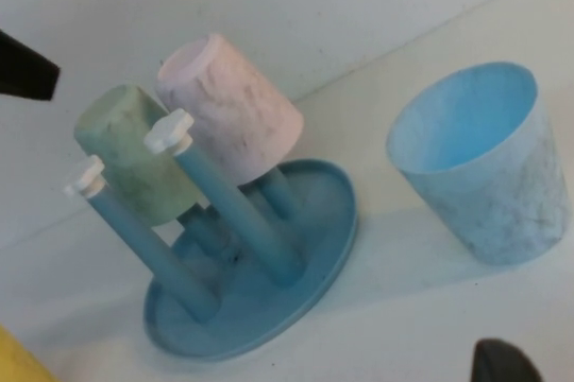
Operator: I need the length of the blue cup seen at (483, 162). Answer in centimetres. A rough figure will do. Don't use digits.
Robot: Eleven centimetres.
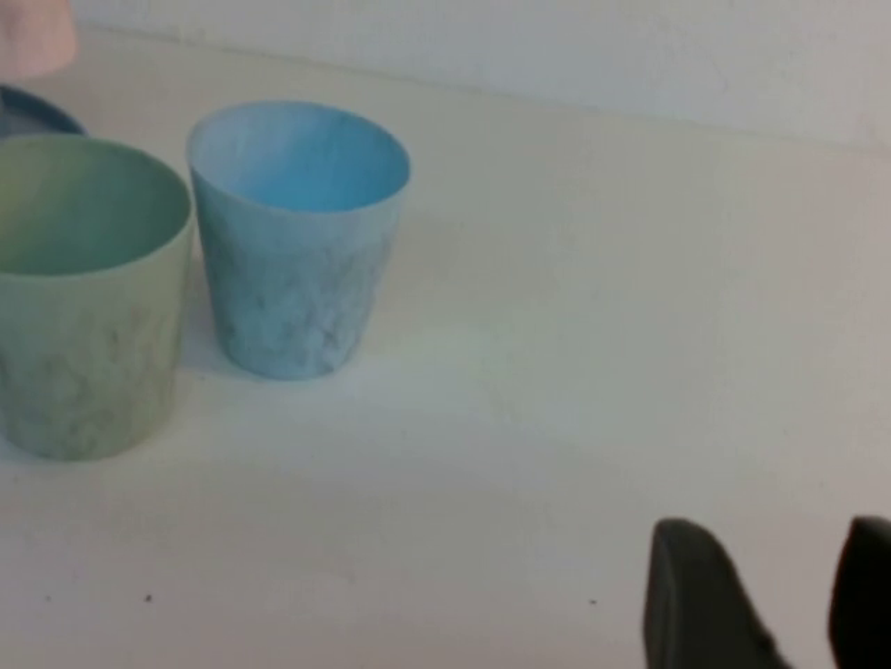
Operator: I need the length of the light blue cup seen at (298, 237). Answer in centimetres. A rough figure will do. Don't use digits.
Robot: Eleven centimetres.
